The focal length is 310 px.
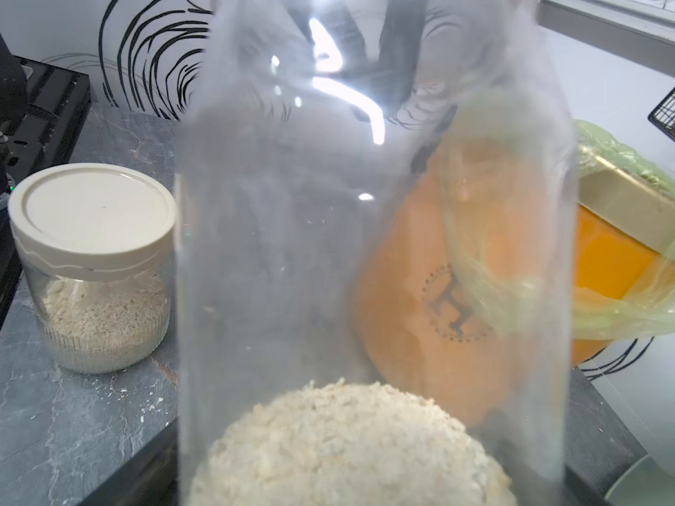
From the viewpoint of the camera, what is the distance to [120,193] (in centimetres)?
20.1

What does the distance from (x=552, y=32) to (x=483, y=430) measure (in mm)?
784

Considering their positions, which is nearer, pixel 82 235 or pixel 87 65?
pixel 82 235

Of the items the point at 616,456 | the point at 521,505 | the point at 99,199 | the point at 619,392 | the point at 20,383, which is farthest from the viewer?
the point at 619,392

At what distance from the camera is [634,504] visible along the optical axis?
0.29 meters

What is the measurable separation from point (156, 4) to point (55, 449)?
55.4 centimetres

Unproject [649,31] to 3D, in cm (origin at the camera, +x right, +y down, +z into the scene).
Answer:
(46.1, -30.5, 43.7)

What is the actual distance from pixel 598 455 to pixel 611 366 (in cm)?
18.0

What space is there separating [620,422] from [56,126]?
87.3 centimetres

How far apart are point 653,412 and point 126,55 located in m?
0.97

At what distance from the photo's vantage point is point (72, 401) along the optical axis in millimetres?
225

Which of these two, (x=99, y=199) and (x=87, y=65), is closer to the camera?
(x=99, y=199)

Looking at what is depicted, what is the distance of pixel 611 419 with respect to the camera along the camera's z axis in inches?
17.43

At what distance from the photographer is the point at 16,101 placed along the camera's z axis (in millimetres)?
242

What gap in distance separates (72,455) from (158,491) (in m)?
0.20

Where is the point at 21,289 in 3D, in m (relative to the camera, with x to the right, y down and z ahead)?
(-0.260, 0.028, 0.262)

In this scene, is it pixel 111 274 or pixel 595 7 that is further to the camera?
pixel 595 7

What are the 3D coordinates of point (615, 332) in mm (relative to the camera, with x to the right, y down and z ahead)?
(184, 49, 199)

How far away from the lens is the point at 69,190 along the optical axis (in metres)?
0.19

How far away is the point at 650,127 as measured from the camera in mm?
471

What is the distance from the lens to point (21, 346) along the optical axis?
9.26 inches

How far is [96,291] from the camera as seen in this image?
7.12 inches

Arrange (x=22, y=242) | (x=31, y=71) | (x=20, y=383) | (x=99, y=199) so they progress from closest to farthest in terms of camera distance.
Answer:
(x=22, y=242), (x=99, y=199), (x=20, y=383), (x=31, y=71)
